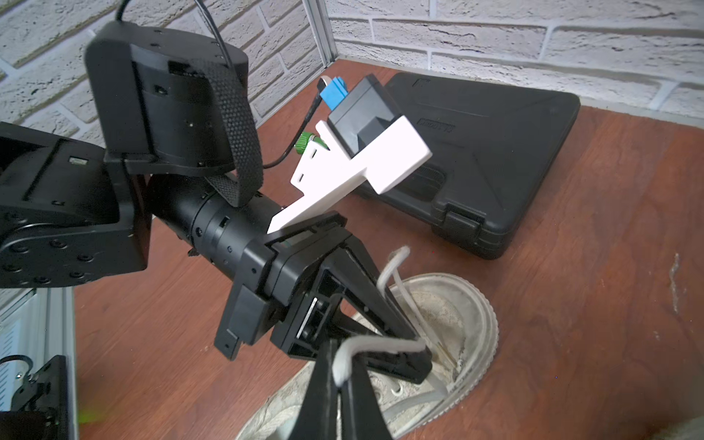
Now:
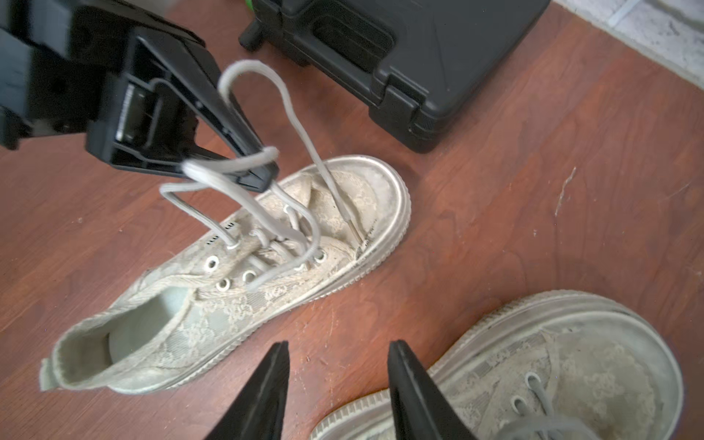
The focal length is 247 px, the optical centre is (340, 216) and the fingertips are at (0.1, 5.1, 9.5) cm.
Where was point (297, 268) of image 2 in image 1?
[398, 394]
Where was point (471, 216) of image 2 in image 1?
[567, 320]
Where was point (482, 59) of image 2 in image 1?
[528, 179]
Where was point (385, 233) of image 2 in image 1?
[477, 350]
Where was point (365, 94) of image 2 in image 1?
[427, 218]
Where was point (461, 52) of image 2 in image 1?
[506, 176]
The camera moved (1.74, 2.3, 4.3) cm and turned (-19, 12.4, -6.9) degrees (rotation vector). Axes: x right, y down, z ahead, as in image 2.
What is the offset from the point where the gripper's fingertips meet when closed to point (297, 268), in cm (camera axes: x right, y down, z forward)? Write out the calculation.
Match in image 1: (398, 394)
Lens distortion: small, but non-square pixels can throw off triangulation
Depth ≈ 16.8 cm
Right of the camera ≈ -2.9 cm
Down from the camera ≈ 3.3 cm
Offset = (right, down, depth) − fingertips = (-2.9, 3.3, 16.8) − (0.1, 5.1, 9.5) = (-3.0, -1.8, 7.3) cm
Between the fingers? no
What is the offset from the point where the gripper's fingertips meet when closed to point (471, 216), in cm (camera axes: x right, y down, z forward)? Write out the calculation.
Match in image 1: (567, 320)
Lens distortion: small, but non-square pixels can throw off triangulation
Depth ≈ 22.1 cm
Right of the camera = (x − centre x) × depth ÷ focal length = (471 − 340) × 22.1 ÷ 247 = 11.7 cm
Down from the camera = (y − centre y) × depth ÷ focal length = (216 − 216) × 22.1 ÷ 247 = 0.0 cm
Offset = (right, down, depth) − fingertips = (11.7, 0.0, 22.1) − (0.1, 5.1, 9.5) = (11.6, -5.1, 12.6) cm
Between the fingers? no
